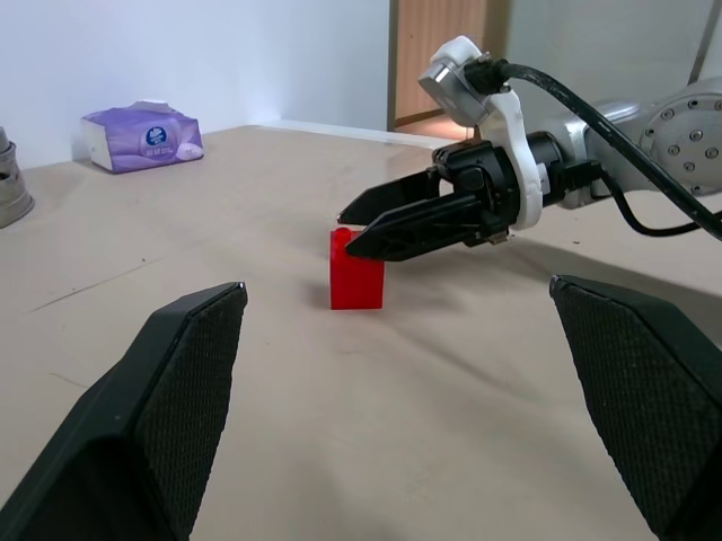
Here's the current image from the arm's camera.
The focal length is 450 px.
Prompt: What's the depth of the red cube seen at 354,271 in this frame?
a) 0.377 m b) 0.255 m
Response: b

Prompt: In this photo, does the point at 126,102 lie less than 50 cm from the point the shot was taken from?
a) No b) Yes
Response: a

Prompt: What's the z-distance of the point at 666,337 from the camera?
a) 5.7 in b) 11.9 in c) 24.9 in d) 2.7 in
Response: d

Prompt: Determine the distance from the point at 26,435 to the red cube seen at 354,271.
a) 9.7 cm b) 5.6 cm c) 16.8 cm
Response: c

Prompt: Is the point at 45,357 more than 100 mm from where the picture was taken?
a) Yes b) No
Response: a

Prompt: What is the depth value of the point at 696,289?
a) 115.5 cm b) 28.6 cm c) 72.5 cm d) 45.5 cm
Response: b

